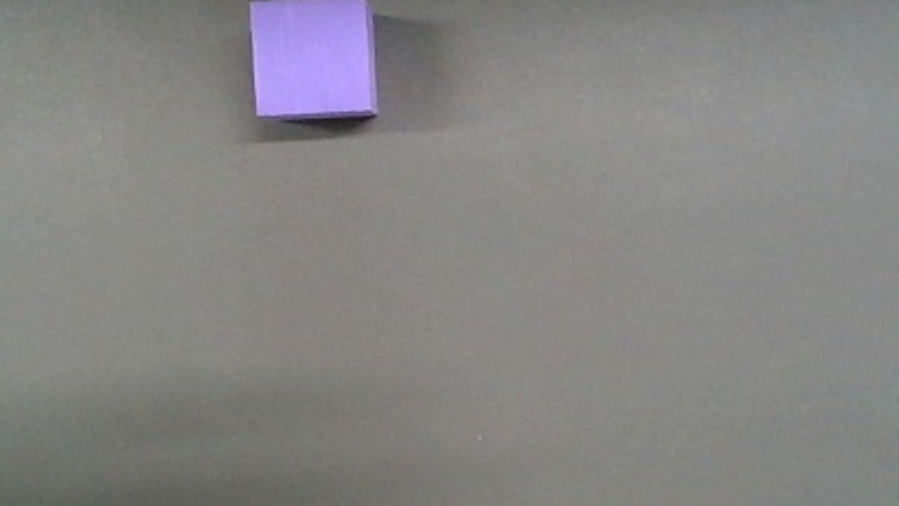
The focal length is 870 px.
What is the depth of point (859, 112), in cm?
51.5
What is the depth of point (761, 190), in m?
0.522
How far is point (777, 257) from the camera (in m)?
0.527
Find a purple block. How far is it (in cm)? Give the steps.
Location: (315, 63)
Endpoints: (255, 62), (373, 55)
Size in the image = √((373 - 255)² + (62 - 55)²) = 118 px
Real size ≈ 6.2 cm
Distance from the camera = focal length × real size / size in the image = 870 × 6.2 / 118 = 45.7 cm
